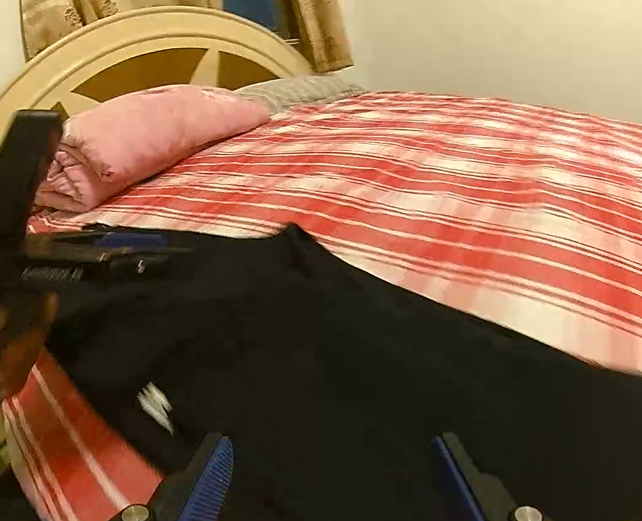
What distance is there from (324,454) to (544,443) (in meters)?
0.114

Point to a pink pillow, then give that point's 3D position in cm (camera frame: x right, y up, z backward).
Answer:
[150, 131], at (-31.8, 25.9, -64.9)

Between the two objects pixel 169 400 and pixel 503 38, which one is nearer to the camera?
pixel 169 400

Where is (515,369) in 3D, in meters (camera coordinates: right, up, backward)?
(0.114, -0.059, -0.195)

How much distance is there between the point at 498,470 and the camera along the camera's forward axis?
0.479 feet

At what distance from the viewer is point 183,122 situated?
713mm

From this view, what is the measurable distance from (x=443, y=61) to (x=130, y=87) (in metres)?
1.540

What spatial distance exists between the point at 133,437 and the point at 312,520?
12.7cm

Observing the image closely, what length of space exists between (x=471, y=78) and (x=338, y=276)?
1967mm

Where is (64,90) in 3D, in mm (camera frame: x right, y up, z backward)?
(-732, 544, -848)

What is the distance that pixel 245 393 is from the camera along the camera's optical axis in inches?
8.20

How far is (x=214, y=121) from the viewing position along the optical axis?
0.782 meters

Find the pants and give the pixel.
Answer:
(386,377)

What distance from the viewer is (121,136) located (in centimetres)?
60.7

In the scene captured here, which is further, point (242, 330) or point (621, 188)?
point (621, 188)

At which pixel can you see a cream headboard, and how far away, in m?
(125, 50), 0.977 m

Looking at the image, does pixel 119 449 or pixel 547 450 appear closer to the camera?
pixel 547 450

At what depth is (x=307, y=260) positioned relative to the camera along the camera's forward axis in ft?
1.043

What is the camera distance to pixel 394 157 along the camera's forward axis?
1.898ft

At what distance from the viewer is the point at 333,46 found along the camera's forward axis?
5.597 ft
